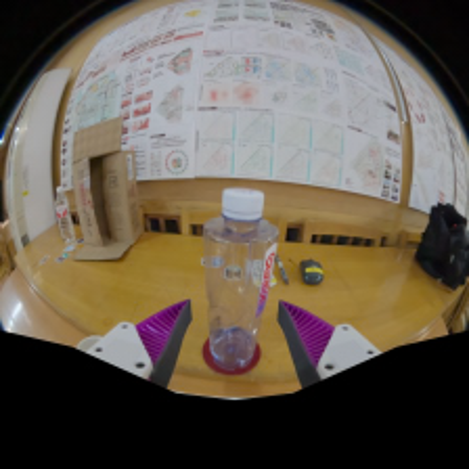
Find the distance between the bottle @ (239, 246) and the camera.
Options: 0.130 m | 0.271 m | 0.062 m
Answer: 0.130 m
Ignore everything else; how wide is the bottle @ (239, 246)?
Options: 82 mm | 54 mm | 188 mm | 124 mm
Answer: 54 mm
